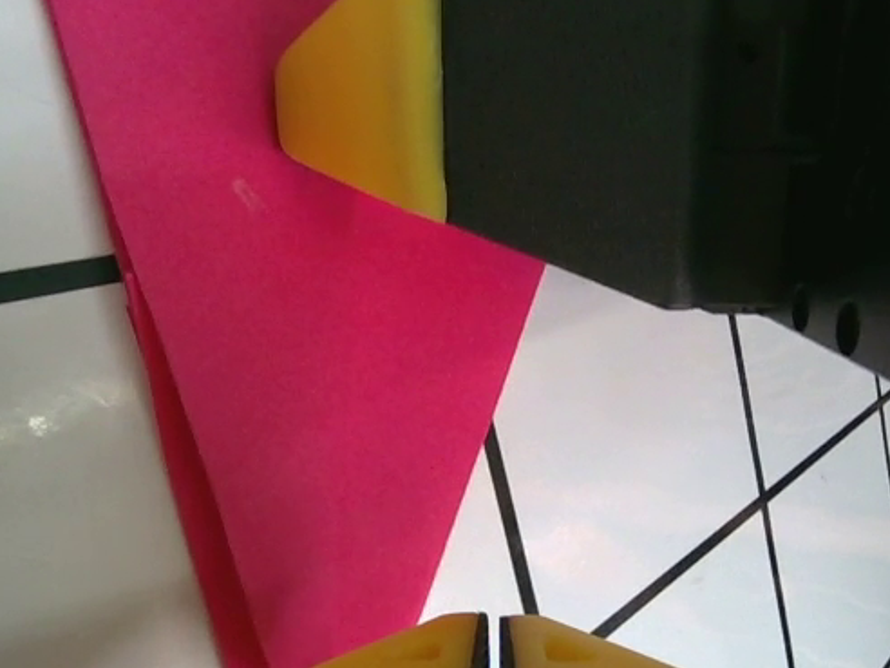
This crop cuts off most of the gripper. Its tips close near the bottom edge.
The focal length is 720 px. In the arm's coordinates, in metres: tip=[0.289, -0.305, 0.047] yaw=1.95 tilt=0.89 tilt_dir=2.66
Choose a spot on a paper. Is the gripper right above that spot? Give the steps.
Paper: pixel (328, 402)
Where the gripper would land: (341, 598)
Gap right in the image ≈ -0.003 m
Gap up in the image ≈ 0.033 m
Image right, in the arm's axes = (cos(yaw), sin(yaw)) = (cos(1.95), sin(1.95)) = (-0.370, 0.929)
Image up, in the arm's axes = (-sin(yaw), cos(yaw)) = (-0.929, -0.370)
Move = gap right × image right + gap up × image up = -0.003 × (-0.370, 0.929) + 0.033 × (-0.929, -0.370) = (-0.030, -0.015) m
Goal = tip + move = (0.289, -0.305) + (-0.030, -0.015) = (0.259, -0.320) m
Distance to move = √((-0.030)² + (-0.015)²) = 0.034 m
Lined up (within 0.02 m)? 0.034 ≥ 0.02, so no
